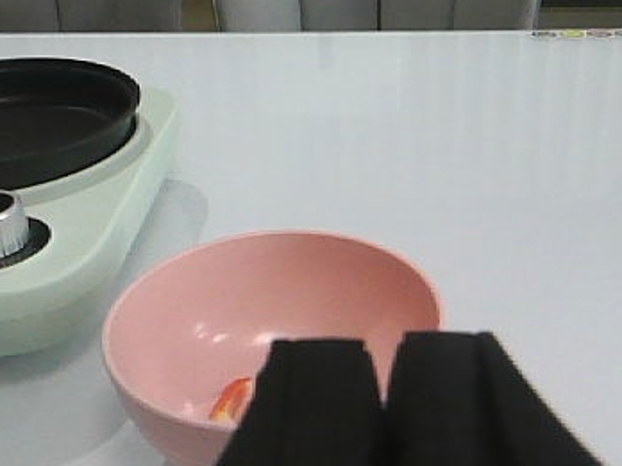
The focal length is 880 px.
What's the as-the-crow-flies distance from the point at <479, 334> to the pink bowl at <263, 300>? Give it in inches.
11.6 in
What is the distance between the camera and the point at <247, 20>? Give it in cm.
126.2 cm
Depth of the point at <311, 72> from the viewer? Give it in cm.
78.7 cm
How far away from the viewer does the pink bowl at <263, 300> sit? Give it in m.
0.407 m
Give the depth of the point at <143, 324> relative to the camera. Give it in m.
0.368 m
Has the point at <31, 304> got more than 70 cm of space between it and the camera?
no
